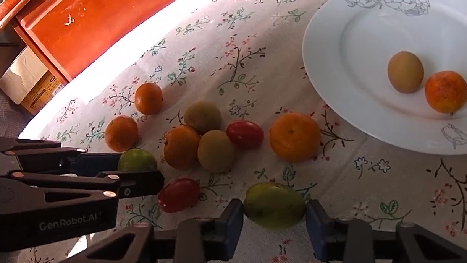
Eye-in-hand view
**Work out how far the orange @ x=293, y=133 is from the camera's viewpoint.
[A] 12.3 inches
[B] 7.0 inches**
B

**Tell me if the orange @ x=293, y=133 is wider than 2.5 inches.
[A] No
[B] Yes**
A

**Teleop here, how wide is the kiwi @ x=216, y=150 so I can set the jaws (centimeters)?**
2.6 centimeters

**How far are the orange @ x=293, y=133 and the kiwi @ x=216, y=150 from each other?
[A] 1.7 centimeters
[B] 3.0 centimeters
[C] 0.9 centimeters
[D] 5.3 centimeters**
D

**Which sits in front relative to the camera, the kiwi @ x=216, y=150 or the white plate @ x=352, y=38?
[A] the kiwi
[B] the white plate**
A

